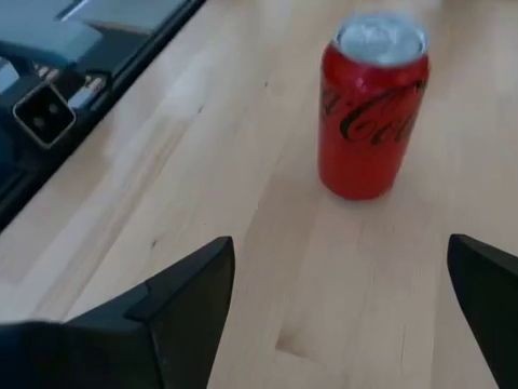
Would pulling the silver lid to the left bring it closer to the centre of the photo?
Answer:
yes
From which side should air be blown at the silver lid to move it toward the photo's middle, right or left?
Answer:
right
